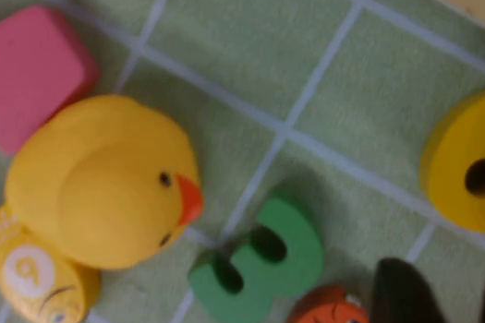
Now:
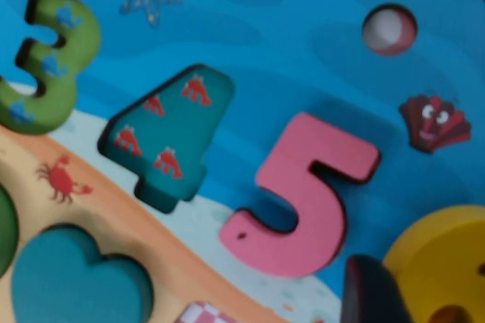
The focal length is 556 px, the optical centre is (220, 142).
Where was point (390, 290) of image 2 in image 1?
on the gripper
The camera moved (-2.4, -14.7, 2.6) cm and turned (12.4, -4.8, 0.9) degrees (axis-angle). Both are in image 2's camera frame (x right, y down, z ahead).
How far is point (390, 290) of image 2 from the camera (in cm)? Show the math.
Match in image 1: it moves with the camera, so can't triangulate
Estimated depth ~ 9.7 cm
